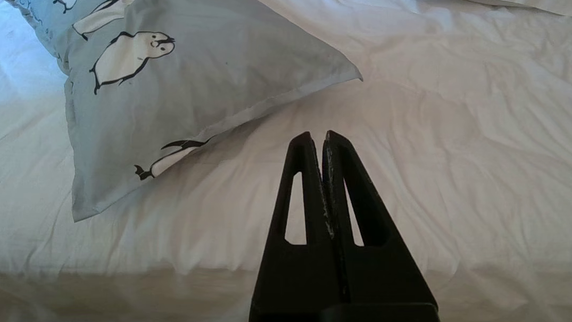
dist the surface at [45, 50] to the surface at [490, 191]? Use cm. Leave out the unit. 81.0
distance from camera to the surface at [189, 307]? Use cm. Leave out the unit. 46.3
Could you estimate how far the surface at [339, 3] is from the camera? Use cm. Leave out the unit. 76.4
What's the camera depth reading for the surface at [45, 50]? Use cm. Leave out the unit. 66.5
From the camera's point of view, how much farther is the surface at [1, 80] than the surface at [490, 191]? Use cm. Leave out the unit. 16.0
